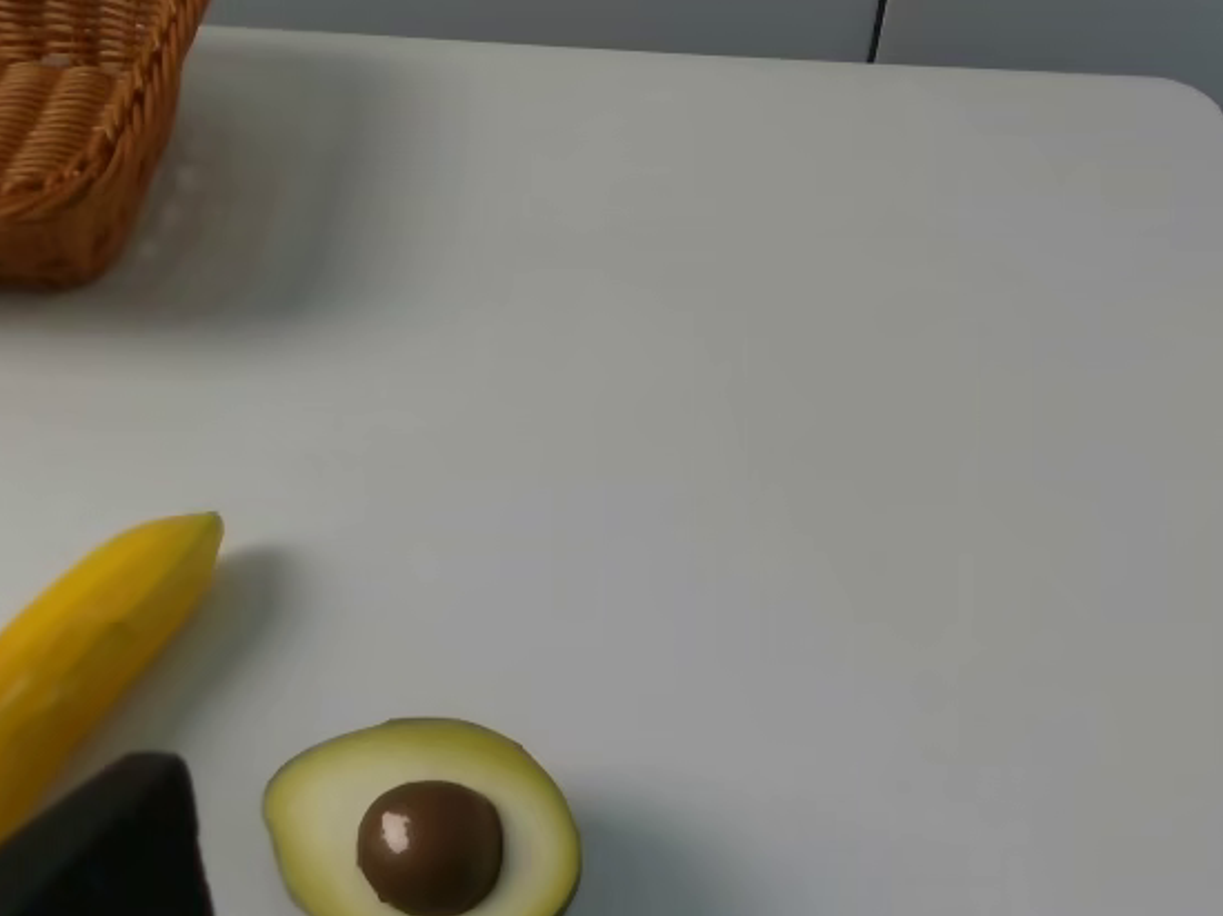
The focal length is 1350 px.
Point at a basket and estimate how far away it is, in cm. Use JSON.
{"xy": [143, 112], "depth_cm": 50.3}
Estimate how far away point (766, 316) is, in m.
0.542
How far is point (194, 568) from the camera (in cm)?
41.4
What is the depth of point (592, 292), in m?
0.543
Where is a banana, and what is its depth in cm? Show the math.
Position in the image: (74, 656)
Edge pixels: (9, 625), (109, 706)
Apparent size = √((109 - 9)² + (706 - 625)²) = 129 px
Real size ≈ 3.6 cm
Depth = focal length × real size / apparent size = 1350 × 3.6 / 129 = 37.7 cm
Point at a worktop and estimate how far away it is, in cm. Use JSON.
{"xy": [852, 470], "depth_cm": 49.3}
